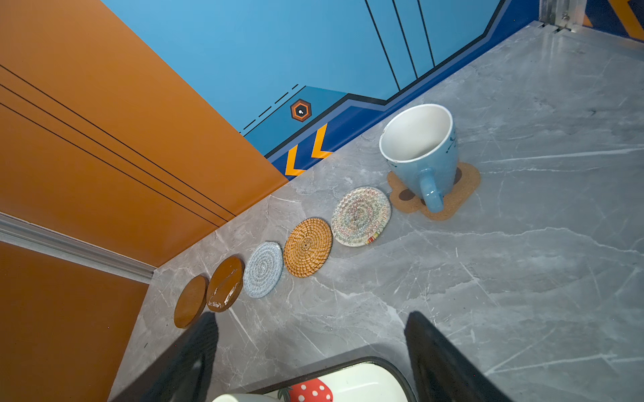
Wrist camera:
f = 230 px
What is the depth value of the plain brown disc at pixel (x=191, y=302)? -> Approx. 524mm
How much distance separates the camera from the light blue cup? -> Approx. 304mm
Check whether the width of the light blue cup is under 80mm. (Y/N) -> N
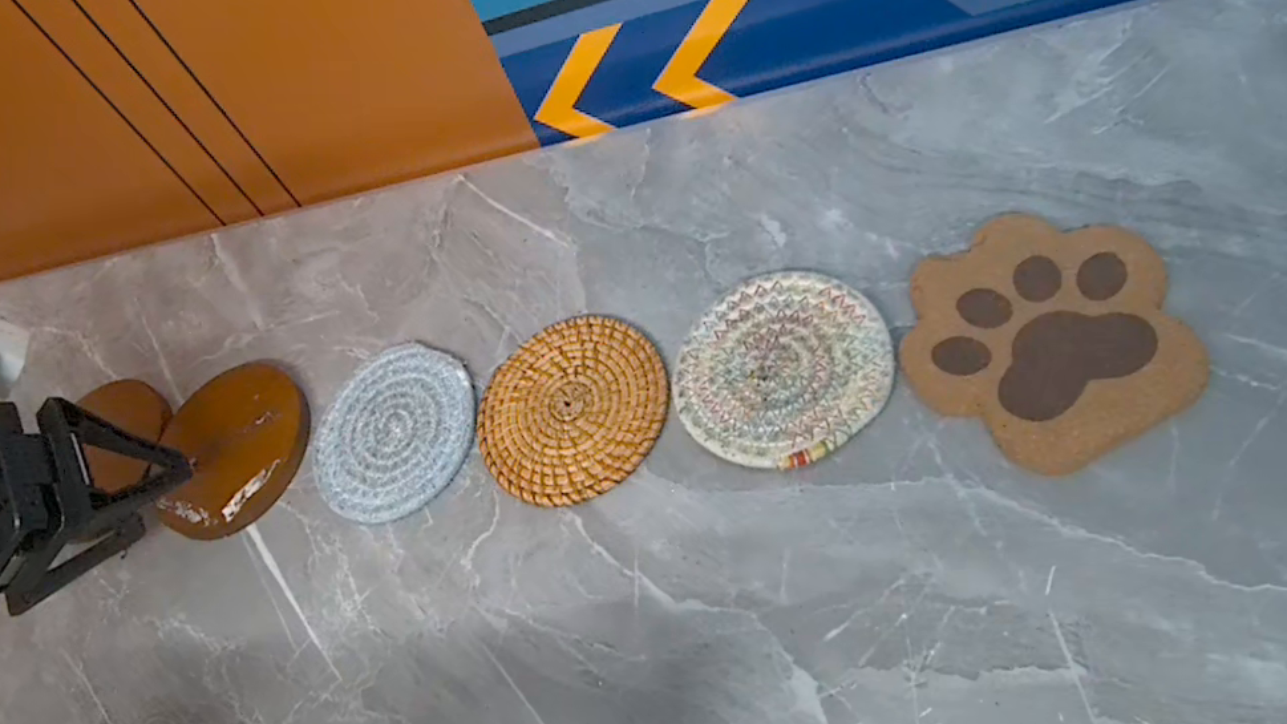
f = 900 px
What is the depth value of the paw-print coaster at pixel (x=1045, y=347)? -> Approx. 396mm
How much distance separates the camera from the plain brown disc at pixel (x=239, y=424)? -> Approx. 549mm
Check whether the width of the paw-print coaster at pixel (x=1045, y=347) is under 240mm. (Y/N) -> Y
